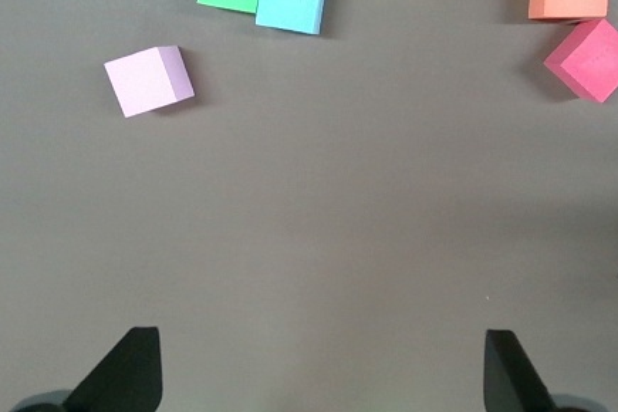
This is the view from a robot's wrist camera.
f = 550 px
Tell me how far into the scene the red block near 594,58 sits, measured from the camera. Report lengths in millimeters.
549 mm.
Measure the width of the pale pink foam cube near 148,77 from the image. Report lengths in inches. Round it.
3 in.
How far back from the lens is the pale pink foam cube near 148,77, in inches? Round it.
22 in.
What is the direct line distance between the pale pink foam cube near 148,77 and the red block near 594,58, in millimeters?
455 mm.
